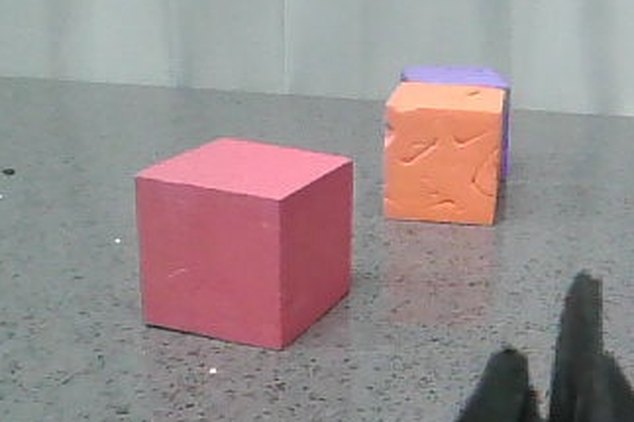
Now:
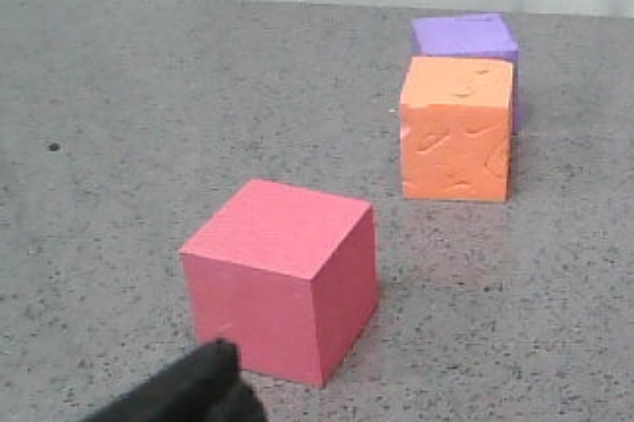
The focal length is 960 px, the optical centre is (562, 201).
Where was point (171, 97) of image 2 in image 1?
[143, 145]
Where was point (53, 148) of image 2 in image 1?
[9, 172]
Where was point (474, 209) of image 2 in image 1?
[458, 229]
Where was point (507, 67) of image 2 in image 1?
[499, 92]
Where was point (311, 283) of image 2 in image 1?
[280, 207]
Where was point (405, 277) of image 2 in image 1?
[381, 273]
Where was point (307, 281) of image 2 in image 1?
[276, 203]
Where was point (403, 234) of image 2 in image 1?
[381, 243]
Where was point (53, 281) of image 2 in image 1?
out of view
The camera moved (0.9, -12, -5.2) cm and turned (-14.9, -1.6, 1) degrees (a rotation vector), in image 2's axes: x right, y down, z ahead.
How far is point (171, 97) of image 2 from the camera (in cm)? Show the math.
Same point in image 1: (143, 145)
Lens distortion: small
Without the rotation = (143, 145) rotated by (14.9, 1.6, -1) degrees = (152, -105)
Parallax in y = -105 − 97 = -202 px
Pixels from centre = -105 − 201 = -306 px
Depth = (focal length × move down − pixels from centre × move ahead) / parallax = (960 × (-12) − (-306) × (-5.2)) / (-202) = (-11520 − 1591.2) / (-202) = -13111.2 / (-202) = 64.9 cm
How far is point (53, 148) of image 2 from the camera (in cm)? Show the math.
Same point in image 1: (9, 172)
Lens distortion: small
Without the rotation = (9, 172) rotated by (14.9, 1.6, -1) degrees = (20, -73)
Parallax in y = -73 − 148 = -221 px
Pixels from centre = -73 − 201 = -274 px
Depth = (focal length × move down − pixels from centre × move ahead) / parallax = (960 × (-12) − (-274) × (-5.2)) / (-221) = (-11520 − 1424.8) / (-221) = -12944.8 / (-221) = 58.6 cm
